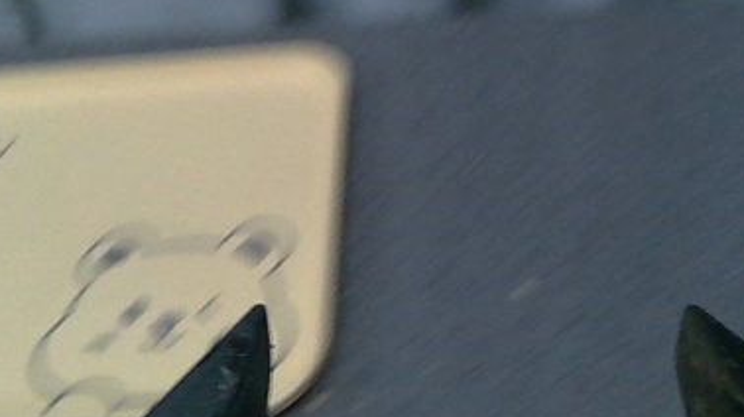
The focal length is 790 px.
- the tray @ (x=0, y=240) from gripper fingertips (millimeters): 338
